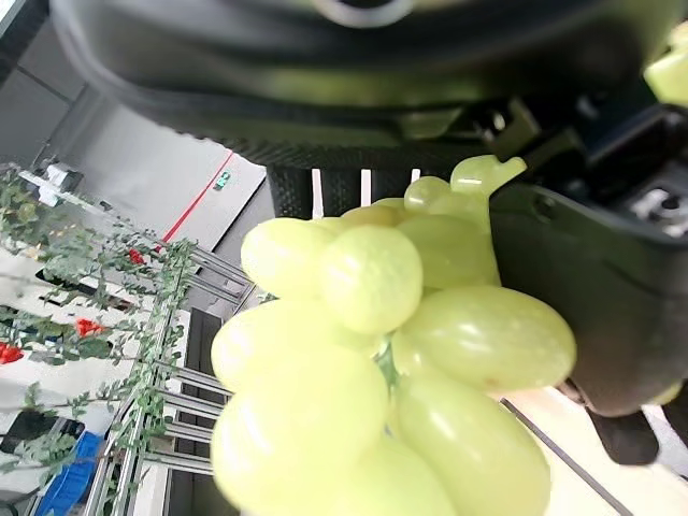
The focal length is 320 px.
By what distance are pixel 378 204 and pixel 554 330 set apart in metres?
0.060

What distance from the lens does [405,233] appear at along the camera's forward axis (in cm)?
7.9

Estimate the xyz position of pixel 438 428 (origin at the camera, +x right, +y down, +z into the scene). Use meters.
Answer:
(0.015, 0.030, 0.062)

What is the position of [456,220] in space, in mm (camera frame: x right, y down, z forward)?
(24, -12, 80)

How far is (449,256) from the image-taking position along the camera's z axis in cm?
7.5

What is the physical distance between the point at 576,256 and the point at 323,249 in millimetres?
50

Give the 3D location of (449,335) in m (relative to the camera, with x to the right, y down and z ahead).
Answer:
(0.018, 0.013, 0.066)

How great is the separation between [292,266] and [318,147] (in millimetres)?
26

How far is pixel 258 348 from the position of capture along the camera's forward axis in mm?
69

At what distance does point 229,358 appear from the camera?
7.1 centimetres

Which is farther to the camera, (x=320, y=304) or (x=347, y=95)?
(x=320, y=304)

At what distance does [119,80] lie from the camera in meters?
0.052

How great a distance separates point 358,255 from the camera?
0.196 feet

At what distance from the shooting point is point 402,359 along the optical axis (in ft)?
0.237

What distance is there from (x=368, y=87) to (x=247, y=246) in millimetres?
47

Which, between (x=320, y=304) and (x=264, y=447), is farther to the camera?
(x=320, y=304)

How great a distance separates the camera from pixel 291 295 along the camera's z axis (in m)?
0.077

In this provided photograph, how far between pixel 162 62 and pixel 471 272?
0.069 m

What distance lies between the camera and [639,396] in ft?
0.220

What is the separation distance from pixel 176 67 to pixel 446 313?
0.206 feet
